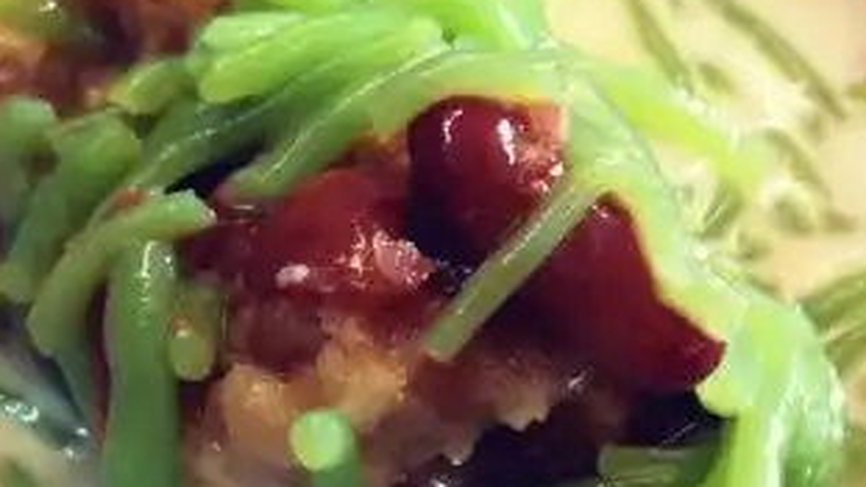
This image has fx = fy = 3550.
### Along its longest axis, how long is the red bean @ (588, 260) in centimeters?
~2 cm

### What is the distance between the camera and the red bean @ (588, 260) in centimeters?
~20 cm

